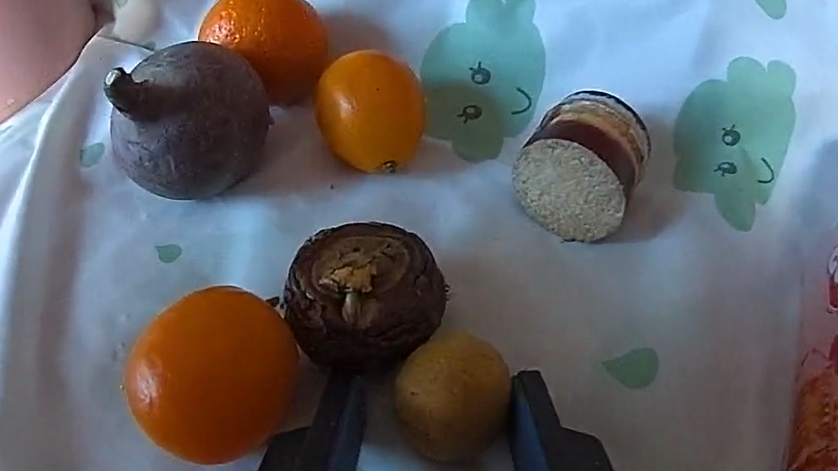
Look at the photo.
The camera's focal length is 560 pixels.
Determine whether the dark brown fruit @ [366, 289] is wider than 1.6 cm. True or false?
true

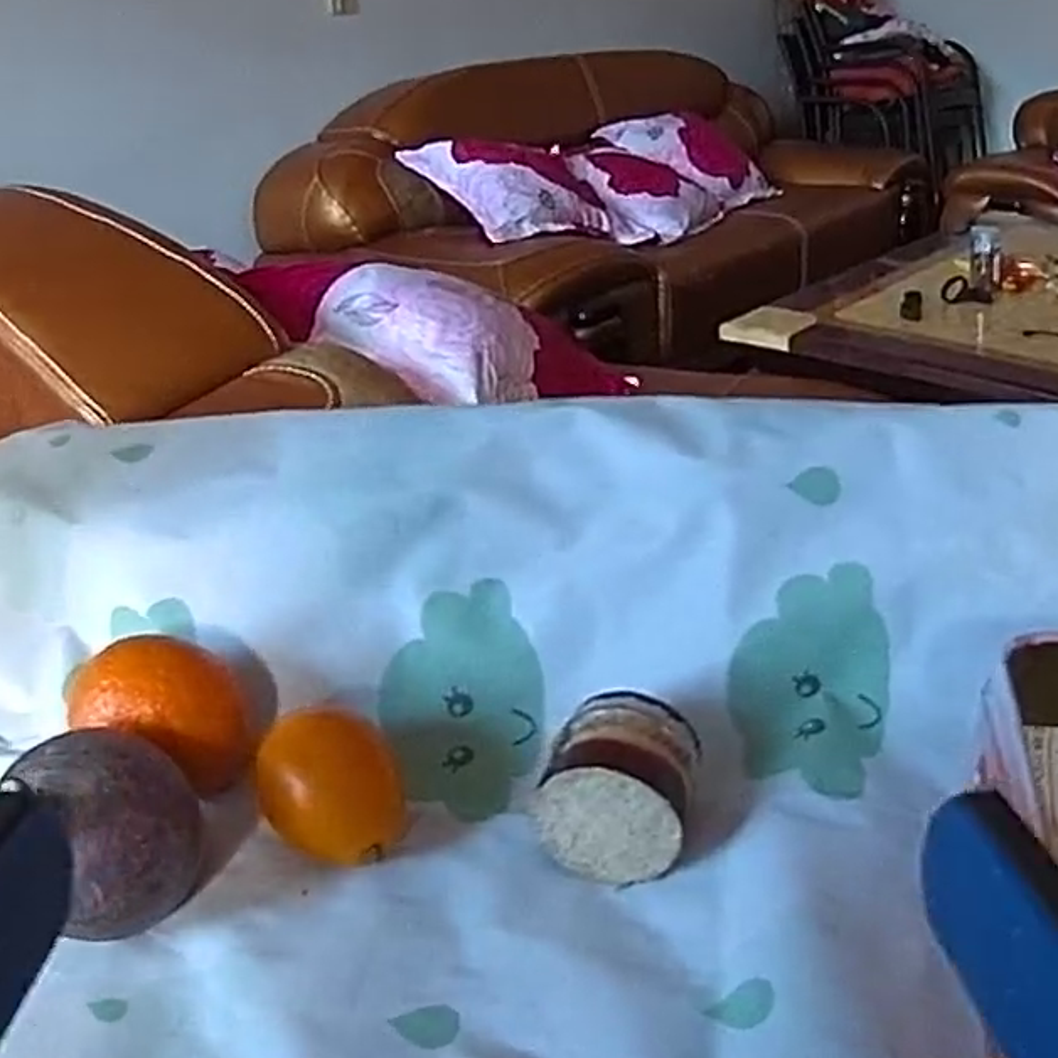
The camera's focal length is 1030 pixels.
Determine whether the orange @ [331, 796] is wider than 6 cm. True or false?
false

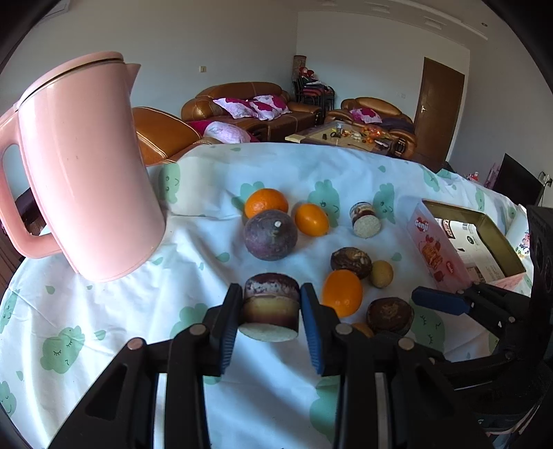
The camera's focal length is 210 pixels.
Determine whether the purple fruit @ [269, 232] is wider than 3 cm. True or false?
true

